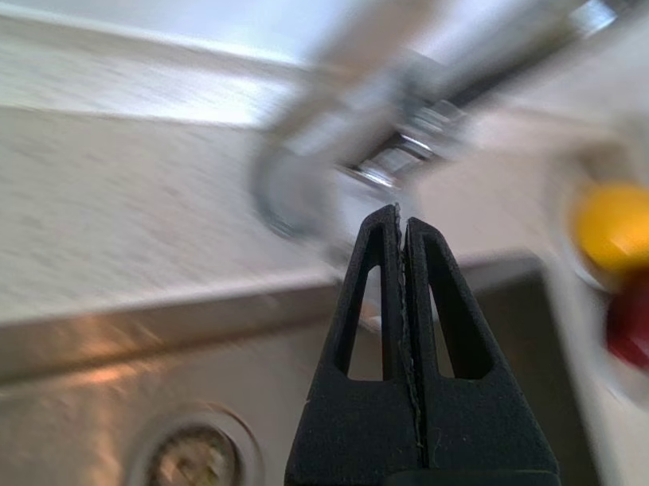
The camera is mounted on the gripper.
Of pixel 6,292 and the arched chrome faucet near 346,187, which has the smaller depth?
pixel 6,292
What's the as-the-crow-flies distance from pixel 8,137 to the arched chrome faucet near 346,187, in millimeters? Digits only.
146
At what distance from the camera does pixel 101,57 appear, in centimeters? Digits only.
22.0
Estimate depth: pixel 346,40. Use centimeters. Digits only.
26.0
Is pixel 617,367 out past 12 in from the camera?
yes
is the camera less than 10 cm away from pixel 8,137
no
